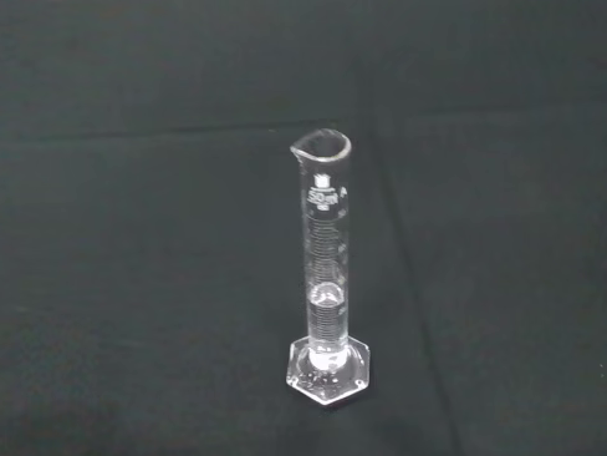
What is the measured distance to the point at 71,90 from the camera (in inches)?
31.47

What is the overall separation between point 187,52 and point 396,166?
0.974ft

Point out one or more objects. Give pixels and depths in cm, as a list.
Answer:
- cylinder [324, 280]: 46.2 cm

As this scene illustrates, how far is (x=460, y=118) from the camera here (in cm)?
74.5

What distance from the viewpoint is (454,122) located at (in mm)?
741

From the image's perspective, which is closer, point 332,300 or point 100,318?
point 332,300

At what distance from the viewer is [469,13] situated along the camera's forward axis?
897mm

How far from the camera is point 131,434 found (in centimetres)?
50.5

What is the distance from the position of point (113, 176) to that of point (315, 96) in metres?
0.220

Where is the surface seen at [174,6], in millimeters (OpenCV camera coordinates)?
(-154, -267, 926)

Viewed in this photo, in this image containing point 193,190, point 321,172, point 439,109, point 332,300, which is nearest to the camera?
point 321,172

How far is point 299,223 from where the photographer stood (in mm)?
643

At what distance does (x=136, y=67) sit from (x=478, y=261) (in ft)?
1.436

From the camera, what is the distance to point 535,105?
2.488ft

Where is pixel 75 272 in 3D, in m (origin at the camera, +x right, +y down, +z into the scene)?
(-0.179, 0.035, 0.612)

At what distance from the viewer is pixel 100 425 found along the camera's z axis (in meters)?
0.511

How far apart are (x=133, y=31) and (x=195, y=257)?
0.378 meters

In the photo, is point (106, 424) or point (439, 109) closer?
point (106, 424)
